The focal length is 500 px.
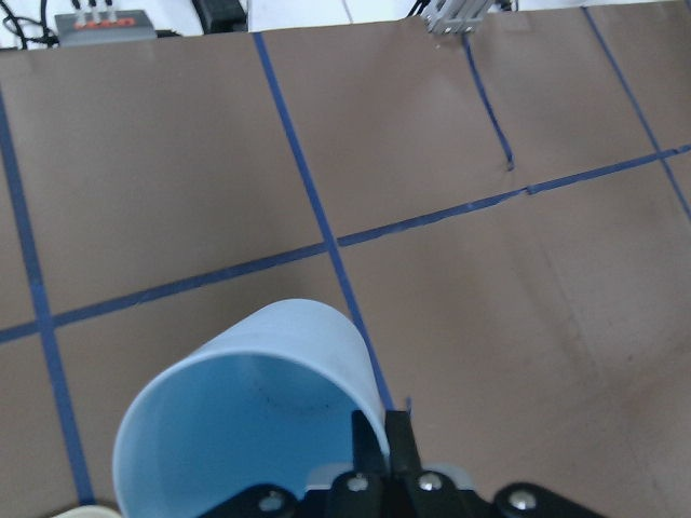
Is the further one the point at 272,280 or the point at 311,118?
the point at 311,118

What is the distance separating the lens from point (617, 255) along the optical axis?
1.928 feet

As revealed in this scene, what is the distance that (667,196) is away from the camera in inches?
25.52

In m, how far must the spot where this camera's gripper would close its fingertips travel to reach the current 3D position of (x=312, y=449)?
0.041

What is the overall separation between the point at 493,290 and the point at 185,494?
16.43 inches

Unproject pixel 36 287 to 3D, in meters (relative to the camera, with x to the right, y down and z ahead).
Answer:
(-0.238, 0.020, 0.381)

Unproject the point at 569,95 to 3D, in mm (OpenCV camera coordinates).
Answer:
(286, -214, 646)

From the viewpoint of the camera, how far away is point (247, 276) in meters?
0.437

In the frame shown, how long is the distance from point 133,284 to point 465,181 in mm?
351

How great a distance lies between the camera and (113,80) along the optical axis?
45.1 cm

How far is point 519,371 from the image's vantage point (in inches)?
19.55

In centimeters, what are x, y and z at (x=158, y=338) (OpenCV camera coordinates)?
(-15.1, 6.1, 39.8)

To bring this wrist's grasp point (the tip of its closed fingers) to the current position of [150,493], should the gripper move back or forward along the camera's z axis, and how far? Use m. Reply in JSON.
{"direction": "back", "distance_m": 0.019}

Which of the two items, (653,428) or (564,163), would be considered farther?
(564,163)

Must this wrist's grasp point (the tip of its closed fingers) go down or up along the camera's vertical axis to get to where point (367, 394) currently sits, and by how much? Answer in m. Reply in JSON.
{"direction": "up", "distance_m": 0.020}

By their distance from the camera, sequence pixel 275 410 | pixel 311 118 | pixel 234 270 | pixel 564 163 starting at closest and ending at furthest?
1. pixel 275 410
2. pixel 234 270
3. pixel 311 118
4. pixel 564 163

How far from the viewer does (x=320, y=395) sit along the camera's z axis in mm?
209

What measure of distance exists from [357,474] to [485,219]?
0.459 metres

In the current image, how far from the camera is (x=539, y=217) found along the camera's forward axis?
22.33 inches

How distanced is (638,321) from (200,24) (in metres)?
0.602

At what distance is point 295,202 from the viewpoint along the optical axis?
47.4cm

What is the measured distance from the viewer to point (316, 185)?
0.487 meters

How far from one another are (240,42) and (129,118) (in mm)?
140

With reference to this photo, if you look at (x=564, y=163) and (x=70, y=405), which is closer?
(x=70, y=405)

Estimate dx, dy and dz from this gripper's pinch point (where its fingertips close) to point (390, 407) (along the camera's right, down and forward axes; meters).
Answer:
(0.025, 0.072, 0.281)

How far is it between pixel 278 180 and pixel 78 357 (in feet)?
0.737

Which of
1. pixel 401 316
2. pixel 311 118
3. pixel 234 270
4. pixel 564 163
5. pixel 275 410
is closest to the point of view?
pixel 275 410
